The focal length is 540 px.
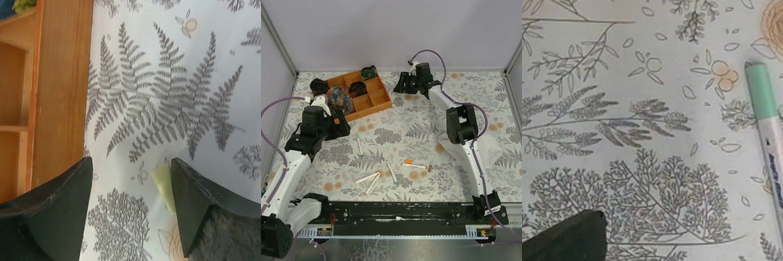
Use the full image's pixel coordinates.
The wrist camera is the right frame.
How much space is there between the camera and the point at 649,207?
11.92 inches

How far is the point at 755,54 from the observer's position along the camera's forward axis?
310mm

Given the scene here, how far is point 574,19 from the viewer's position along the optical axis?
0.30m

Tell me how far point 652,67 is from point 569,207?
3.43 inches

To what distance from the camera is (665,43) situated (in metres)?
0.31

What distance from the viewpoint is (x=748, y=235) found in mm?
306

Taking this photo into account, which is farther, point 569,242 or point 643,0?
point 643,0

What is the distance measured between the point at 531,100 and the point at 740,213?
0.13 metres

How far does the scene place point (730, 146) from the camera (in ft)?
1.01

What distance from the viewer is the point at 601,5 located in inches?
12.01

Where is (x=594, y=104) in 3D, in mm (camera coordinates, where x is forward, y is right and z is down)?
(303, -29, -14)

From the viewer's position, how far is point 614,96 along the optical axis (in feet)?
1.00

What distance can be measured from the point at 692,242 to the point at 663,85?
0.09 meters

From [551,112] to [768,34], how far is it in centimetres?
12.7

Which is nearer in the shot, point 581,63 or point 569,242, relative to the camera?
point 569,242

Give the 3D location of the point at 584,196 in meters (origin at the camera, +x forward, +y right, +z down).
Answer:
(0.301, -0.034, 0.035)
